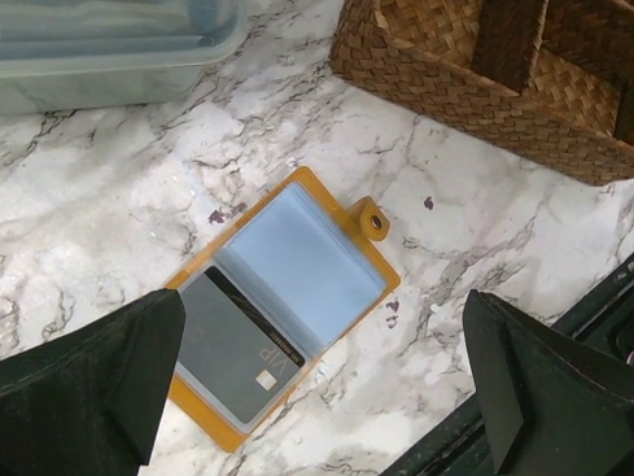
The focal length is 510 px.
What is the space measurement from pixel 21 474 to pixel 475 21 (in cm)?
40.6

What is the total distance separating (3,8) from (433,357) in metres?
0.316

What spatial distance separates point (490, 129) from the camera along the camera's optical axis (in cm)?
35.5

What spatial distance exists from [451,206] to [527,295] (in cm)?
9.6

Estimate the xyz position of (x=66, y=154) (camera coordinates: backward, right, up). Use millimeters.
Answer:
(-301, -145, 48)

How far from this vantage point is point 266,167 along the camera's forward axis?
33.6 cm

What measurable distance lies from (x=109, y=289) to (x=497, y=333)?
9.77 inches

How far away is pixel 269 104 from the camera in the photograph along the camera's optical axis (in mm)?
338

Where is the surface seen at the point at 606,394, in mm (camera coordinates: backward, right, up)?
(-72, 43, -23)

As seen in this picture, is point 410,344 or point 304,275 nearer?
point 304,275

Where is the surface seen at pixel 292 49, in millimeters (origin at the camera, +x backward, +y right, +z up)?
(-344, -16, 127)

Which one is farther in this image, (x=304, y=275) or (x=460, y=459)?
(x=460, y=459)

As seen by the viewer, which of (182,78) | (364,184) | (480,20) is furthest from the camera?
(480,20)

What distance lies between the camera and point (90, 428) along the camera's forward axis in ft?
0.325

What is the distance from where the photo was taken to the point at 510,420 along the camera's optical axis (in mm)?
110

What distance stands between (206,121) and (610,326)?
36.1 cm

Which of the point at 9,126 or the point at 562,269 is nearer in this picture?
the point at 9,126

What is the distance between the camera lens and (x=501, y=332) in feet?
0.385

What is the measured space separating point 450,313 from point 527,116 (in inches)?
5.85

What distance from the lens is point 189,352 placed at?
31.0 cm

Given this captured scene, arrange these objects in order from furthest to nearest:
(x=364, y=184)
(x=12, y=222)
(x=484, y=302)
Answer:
1. (x=364, y=184)
2. (x=12, y=222)
3. (x=484, y=302)

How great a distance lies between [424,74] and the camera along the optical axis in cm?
30.9

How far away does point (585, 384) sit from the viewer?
0.254 feet
